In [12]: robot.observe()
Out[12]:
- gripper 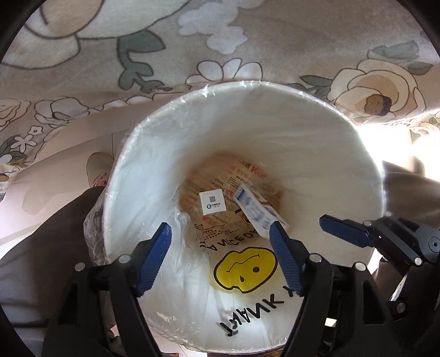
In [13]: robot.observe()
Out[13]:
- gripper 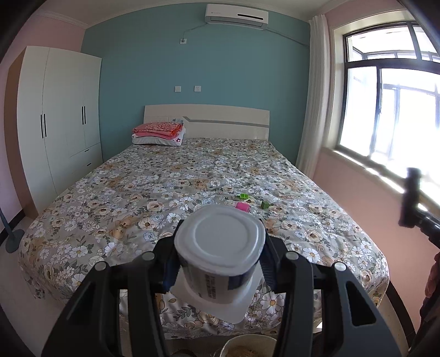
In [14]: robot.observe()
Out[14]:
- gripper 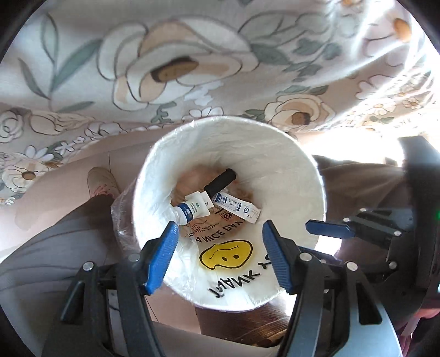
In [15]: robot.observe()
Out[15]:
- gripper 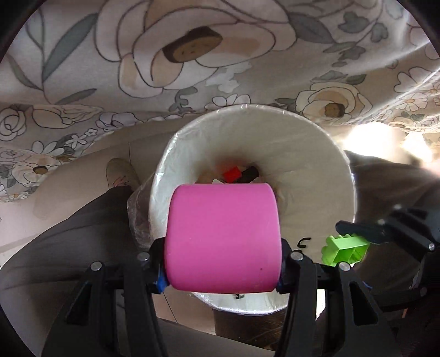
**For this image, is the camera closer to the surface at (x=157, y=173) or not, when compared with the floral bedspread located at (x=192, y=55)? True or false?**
false

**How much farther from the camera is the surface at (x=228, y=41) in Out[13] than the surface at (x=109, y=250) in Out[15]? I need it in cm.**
157.9 cm

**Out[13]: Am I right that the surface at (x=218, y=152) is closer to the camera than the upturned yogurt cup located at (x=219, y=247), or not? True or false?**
false

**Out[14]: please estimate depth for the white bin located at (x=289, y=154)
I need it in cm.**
22.1 cm

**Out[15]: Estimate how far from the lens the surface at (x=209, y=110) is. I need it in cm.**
15.9 cm

